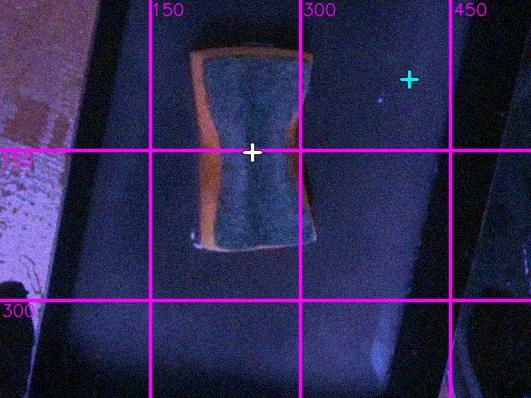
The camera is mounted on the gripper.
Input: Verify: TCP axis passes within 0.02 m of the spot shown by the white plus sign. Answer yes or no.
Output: No
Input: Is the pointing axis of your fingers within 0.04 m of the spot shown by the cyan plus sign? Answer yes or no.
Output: No
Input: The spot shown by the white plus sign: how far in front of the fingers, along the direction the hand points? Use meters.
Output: 0.131 m
